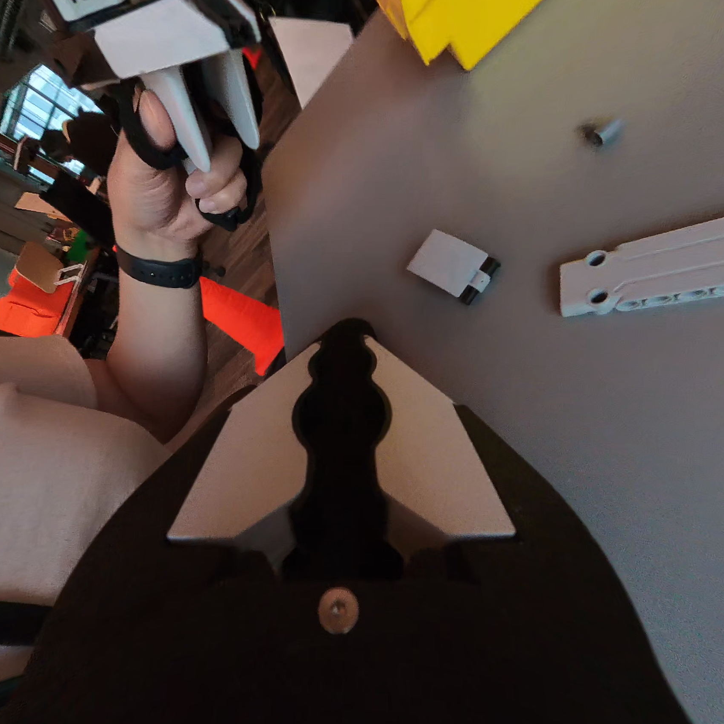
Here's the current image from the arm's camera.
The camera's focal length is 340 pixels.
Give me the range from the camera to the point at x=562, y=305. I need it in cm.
13.9
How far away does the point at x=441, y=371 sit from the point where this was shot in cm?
17.2
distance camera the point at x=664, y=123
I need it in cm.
14.7
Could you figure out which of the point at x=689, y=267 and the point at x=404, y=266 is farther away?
point at x=404, y=266
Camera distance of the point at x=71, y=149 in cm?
236.4
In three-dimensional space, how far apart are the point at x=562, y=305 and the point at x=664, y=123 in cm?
8.5
